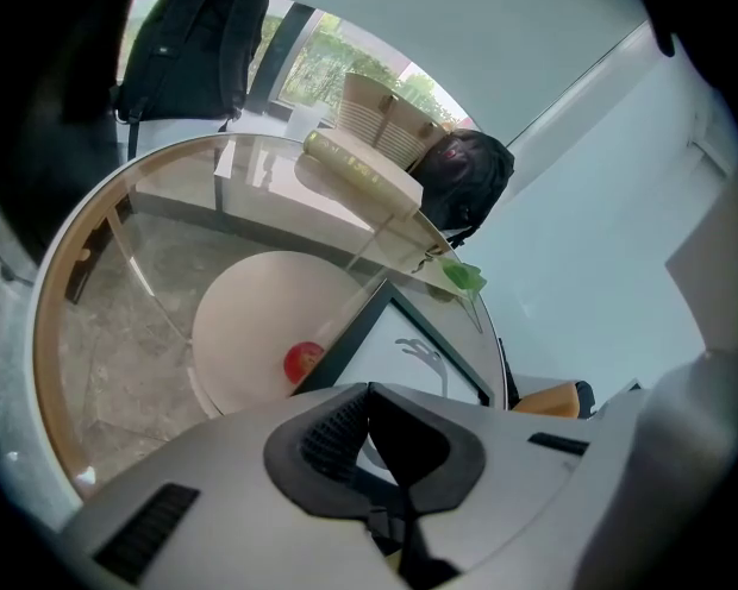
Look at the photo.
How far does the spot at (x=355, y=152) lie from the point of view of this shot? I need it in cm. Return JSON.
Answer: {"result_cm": 25.9}
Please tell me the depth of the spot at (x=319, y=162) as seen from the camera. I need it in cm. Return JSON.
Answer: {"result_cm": 26.4}
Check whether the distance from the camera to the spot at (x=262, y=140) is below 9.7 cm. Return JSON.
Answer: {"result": false}
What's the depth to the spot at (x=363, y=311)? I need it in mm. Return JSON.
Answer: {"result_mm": 138}
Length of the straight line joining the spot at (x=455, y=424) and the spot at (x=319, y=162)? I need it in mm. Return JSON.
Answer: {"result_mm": 367}
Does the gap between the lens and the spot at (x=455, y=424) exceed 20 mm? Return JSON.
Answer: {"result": true}
